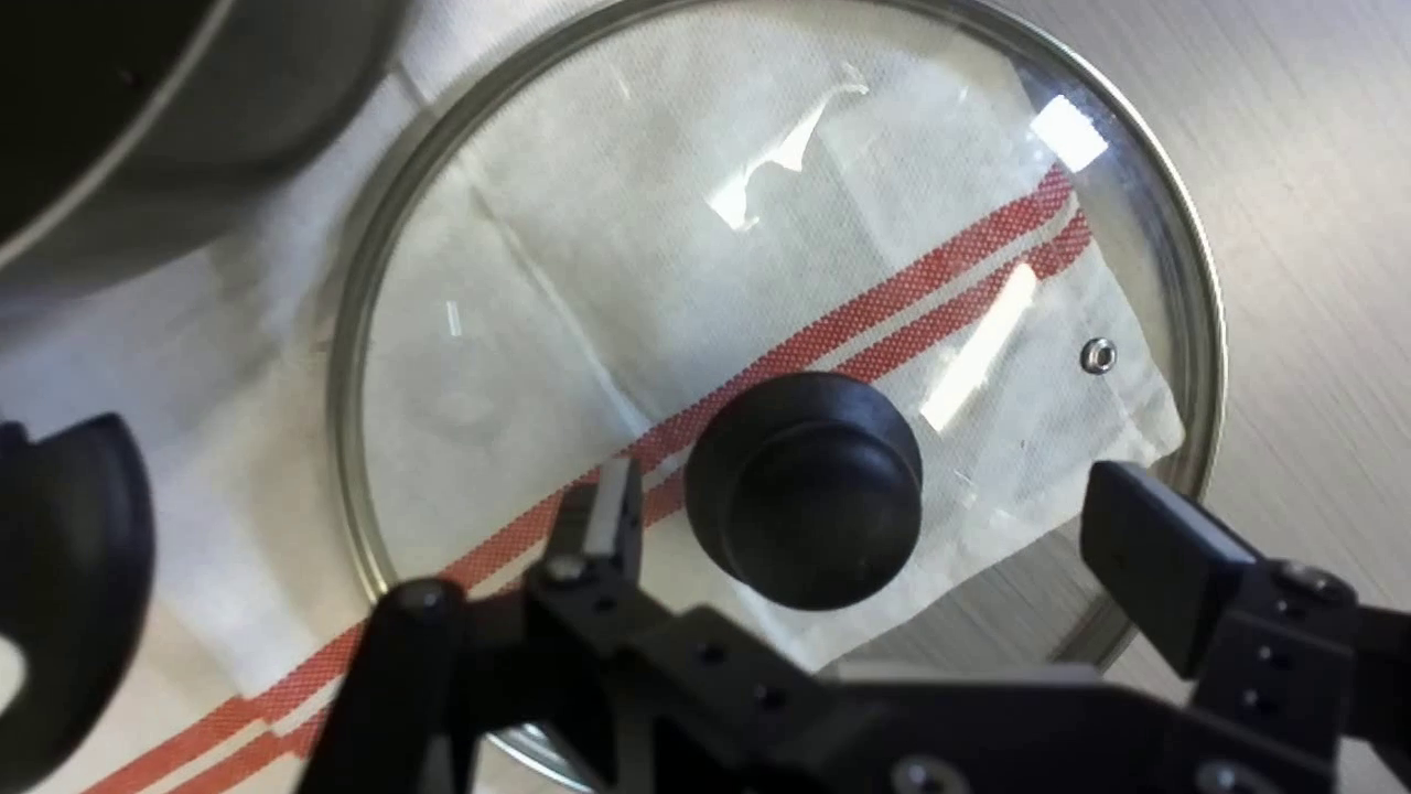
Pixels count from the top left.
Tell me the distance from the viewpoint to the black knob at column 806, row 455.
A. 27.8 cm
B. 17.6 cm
B
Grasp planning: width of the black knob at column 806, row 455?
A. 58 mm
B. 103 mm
A
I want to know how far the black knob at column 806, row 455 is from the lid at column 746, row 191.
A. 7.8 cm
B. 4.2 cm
A
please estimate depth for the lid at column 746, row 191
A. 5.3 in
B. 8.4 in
B
